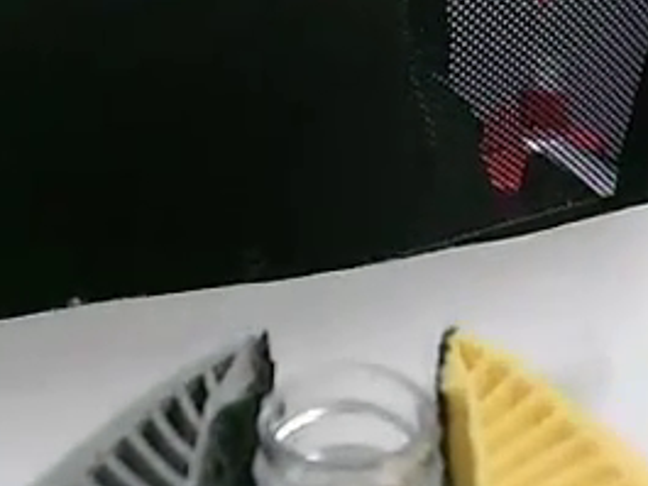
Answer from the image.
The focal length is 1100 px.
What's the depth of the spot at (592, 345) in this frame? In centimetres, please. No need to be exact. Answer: Around 34 cm.
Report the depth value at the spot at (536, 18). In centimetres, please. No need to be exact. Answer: Around 49 cm.
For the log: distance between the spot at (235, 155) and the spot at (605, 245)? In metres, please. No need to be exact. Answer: Around 0.18 m.
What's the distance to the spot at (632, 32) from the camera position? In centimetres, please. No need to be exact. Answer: Around 52 cm.
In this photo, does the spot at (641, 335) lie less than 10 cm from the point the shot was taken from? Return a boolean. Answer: False
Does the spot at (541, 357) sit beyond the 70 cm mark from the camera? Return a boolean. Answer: False
